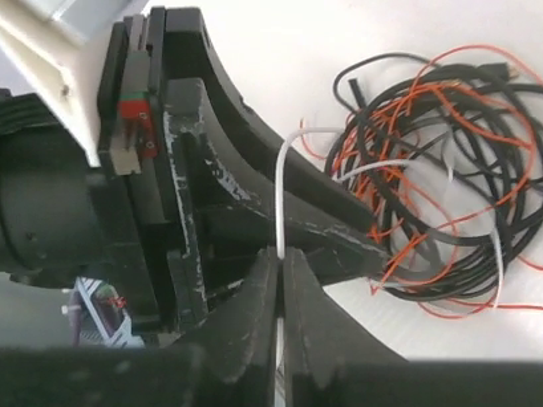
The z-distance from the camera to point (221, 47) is 53.4 centimetres.
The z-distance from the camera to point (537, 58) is 35.1 centimetres.
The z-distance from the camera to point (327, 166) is 39.2 centimetres.
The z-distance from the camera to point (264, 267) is 12.7 centimetres.
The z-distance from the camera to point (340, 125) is 42.6 centimetres.
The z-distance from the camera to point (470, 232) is 34.4 centimetres.
